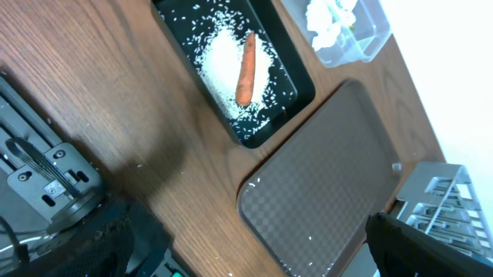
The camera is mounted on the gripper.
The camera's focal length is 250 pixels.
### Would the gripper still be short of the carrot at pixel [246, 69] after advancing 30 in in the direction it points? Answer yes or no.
No.

